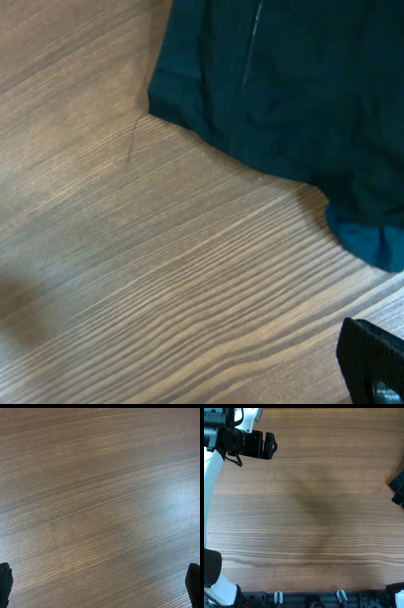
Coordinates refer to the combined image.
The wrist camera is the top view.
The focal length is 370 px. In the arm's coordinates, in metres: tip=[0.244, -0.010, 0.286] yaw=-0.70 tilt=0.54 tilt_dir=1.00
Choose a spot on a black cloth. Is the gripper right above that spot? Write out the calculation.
Black cloth: pixel (356, 101)
Spot straight below the gripper: (195, 263)
Offset right in the picture ≈ 0.141 m
Offset up in the picture ≈ 0.144 m
Picture right, in the arm's axes = (cos(yaw), sin(yaw)) = (cos(-0.70), sin(-0.70)) = (0.765, -0.644)
Picture up, in the arm's axes = (-sin(yaw), cos(yaw)) = (0.644, 0.765)
Move = offset right × picture right + offset up × picture up = 0.141 × (0.765, -0.644) + 0.144 × (0.644, 0.765) = (0.201, 0.019) m
New position = tip + move = (0.244, -0.010) + (0.201, 0.019) = (0.445, 0.009) m
Length of the move = √(0.201² + 0.019²) = 0.202 m
Lined up (within 0.02 m)? 0.202 ≥ 0.02, so no
